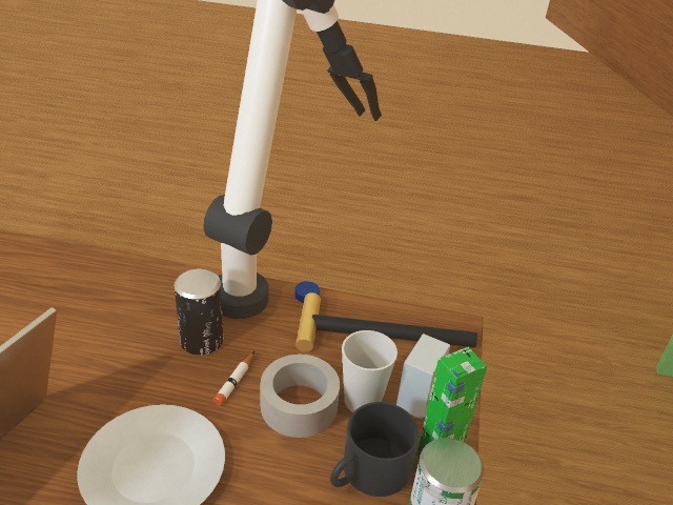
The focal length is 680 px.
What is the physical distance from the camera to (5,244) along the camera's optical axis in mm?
1211

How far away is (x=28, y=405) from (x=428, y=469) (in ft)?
1.749

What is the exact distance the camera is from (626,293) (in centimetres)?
272.7

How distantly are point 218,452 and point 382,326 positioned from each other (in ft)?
1.082

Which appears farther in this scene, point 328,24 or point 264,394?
point 328,24

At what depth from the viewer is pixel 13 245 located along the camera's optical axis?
121.0 centimetres

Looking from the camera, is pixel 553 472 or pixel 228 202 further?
pixel 553 472

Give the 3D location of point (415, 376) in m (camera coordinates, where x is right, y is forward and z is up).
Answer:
(0.108, 0.920, -0.168)

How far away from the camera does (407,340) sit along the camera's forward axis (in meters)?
1.086

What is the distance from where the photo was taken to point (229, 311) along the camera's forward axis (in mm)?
1086

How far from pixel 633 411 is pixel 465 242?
3.256 ft

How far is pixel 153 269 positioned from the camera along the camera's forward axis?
46.57 inches

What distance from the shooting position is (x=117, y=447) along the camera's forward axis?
0.883m

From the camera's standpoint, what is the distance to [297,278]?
2.662m

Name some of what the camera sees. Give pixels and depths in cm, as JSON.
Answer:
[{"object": "can", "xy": [199, 311], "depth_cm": 97.1}, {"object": "cap", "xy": [305, 289], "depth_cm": 114.6}, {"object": "box", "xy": [420, 375], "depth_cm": 91.5}, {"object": "cup", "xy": [366, 356], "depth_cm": 96.7}]

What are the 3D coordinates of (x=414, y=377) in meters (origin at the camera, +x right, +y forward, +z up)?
(0.106, 0.922, -0.169)

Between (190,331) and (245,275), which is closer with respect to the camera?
(190,331)

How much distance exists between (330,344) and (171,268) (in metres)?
0.326
